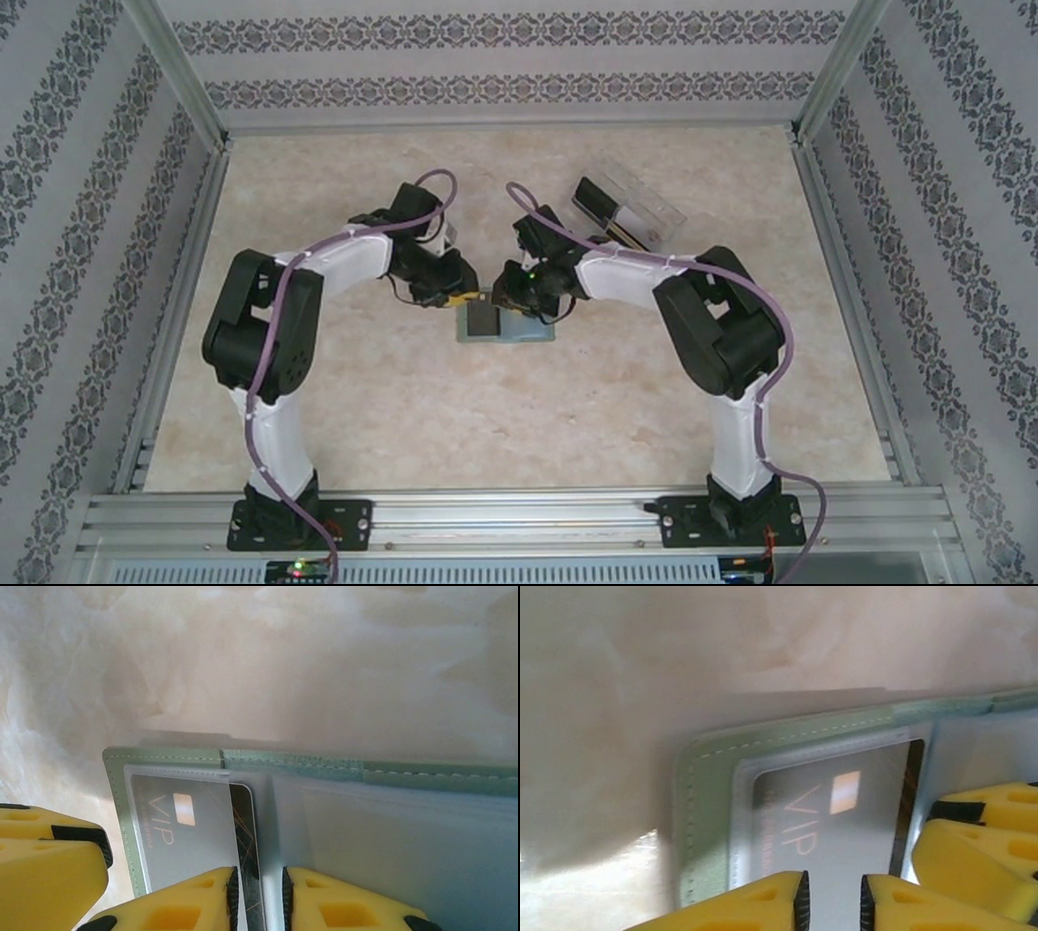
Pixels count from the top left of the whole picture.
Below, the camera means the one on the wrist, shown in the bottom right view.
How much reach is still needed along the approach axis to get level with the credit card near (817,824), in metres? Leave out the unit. 0.023
